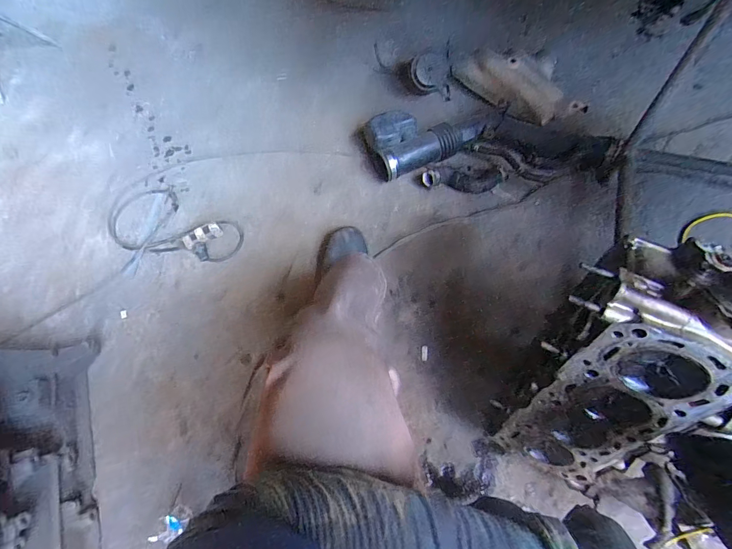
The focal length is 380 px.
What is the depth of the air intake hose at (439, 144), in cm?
98.3
